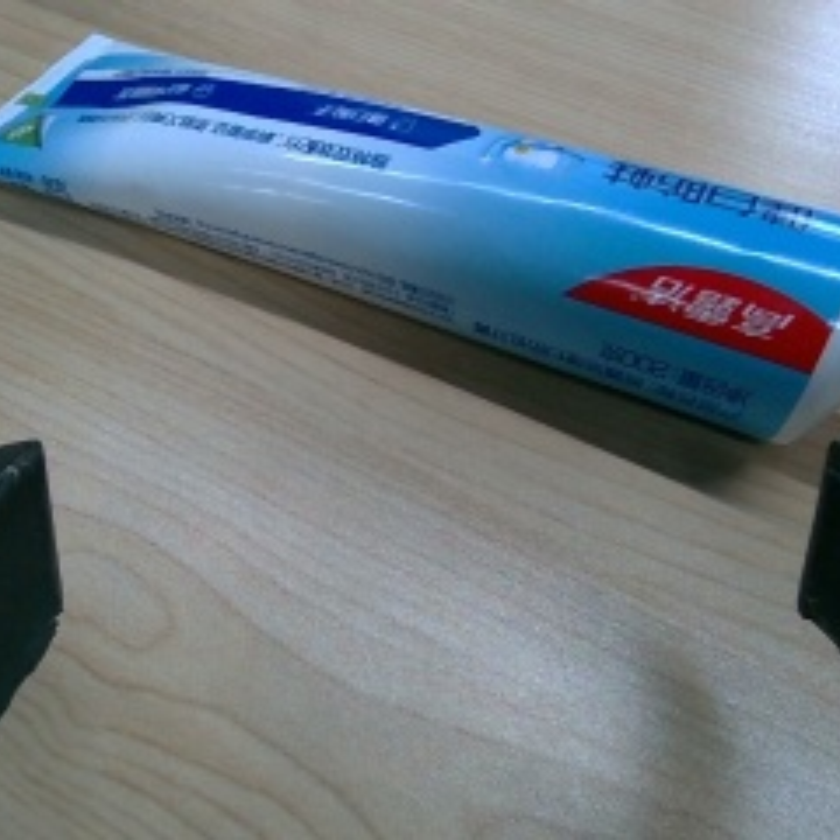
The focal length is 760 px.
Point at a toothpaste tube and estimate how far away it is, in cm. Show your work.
Position in the image: (442, 225)
Edge pixels: (459, 333), (514, 134)
Size in the image = √((514 - 459)² + (333 - 134)²) = 206 px
True size ≈ 3.6 cm
Depth = focal length · true size / size in the image = 760 · 3.6 / 206 = 13.3 cm
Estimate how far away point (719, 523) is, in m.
0.128
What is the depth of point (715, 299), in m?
0.114
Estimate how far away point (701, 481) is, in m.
0.132
